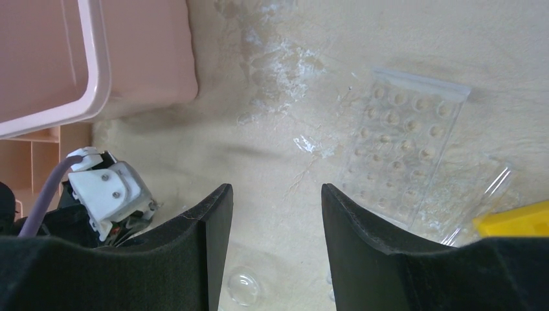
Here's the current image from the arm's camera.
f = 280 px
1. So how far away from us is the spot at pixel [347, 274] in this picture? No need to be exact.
That's 93 millimeters.
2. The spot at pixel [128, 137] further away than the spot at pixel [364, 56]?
Yes.
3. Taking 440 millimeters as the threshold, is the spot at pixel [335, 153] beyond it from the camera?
No.
